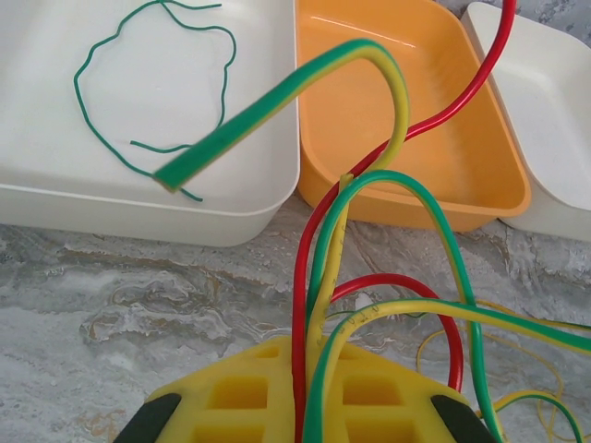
From the viewpoint of this photo, the point at (542, 240) is 44.4 cm away.
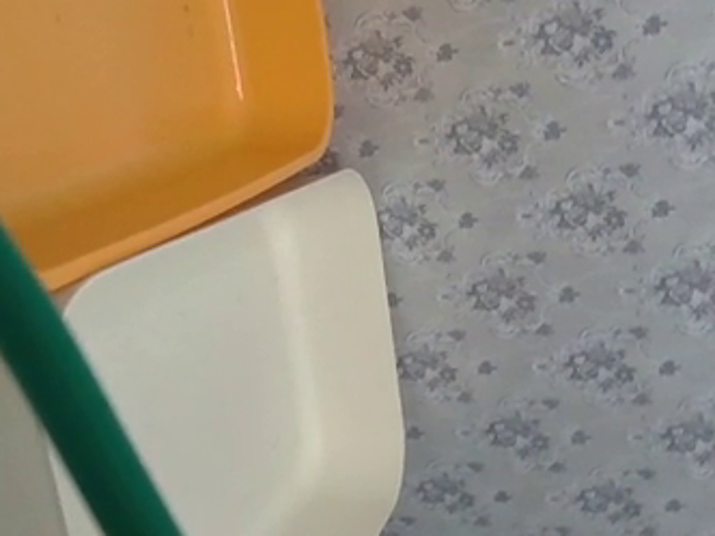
From the viewpoint of this photo, the point at (356, 65) is 58.0 cm away.
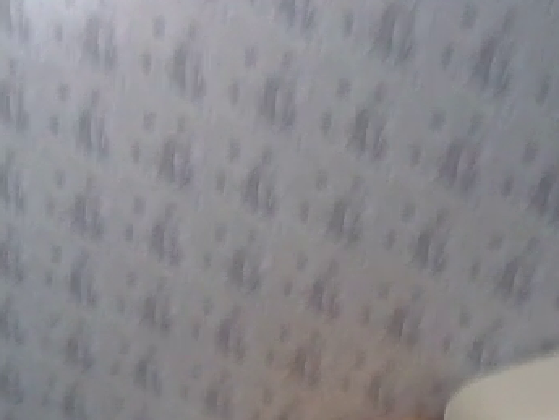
From the viewpoint of this photo, the point at (302, 265) is 63.3 cm away.
